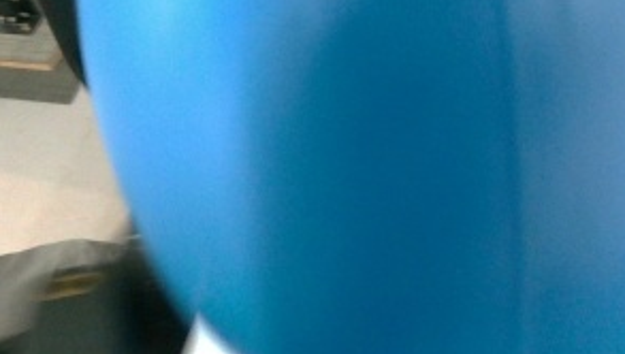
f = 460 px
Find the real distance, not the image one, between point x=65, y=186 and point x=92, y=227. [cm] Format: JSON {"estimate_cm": 14.4}
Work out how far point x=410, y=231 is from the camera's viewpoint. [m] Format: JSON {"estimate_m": 0.052}
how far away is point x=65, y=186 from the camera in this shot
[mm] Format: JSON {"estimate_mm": 1105}
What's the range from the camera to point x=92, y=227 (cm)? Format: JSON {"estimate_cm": 104.8}
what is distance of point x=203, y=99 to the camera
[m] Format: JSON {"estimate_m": 0.051}
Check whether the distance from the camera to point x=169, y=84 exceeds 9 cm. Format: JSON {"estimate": false}
